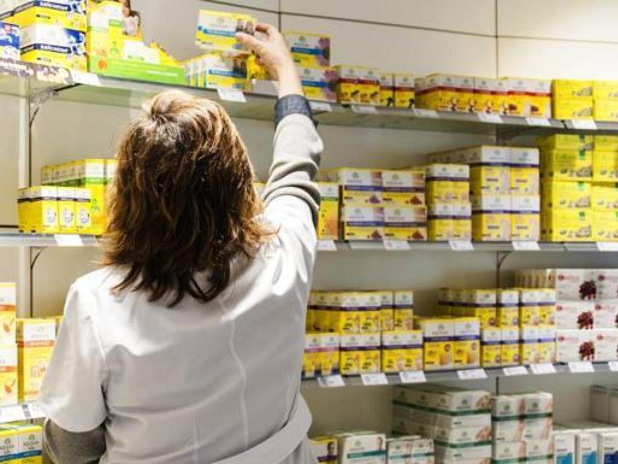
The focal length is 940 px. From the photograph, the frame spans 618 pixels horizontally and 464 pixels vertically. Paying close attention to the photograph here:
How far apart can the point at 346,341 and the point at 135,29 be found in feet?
5.20

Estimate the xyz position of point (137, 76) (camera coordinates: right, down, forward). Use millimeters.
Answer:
(-649, -589, 3556)

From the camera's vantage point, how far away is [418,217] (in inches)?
170

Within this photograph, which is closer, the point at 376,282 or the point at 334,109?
the point at 334,109

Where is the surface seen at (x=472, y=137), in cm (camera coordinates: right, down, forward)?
(88, -51, 508)

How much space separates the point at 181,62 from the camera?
4.15 metres

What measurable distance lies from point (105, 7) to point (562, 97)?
233 centimetres

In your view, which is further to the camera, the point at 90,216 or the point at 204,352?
the point at 90,216

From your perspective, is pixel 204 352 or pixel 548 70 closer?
pixel 204 352

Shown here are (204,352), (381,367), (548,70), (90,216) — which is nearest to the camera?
(204,352)

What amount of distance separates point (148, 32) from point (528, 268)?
2399mm

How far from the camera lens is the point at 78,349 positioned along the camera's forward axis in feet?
6.01

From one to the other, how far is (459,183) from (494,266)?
0.81 meters

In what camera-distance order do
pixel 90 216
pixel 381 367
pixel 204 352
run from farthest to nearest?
pixel 381 367 → pixel 90 216 → pixel 204 352

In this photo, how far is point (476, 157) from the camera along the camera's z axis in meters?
4.50

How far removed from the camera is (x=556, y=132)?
502 cm

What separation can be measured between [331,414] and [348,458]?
528 mm

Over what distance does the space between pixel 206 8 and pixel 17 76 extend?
1.35 m

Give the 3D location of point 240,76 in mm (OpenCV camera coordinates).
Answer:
(-278, -627, 3798)

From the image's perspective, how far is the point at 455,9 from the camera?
5.00 metres

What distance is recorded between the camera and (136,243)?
1.85 metres

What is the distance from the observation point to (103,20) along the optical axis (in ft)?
11.3

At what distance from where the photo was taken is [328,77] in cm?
411
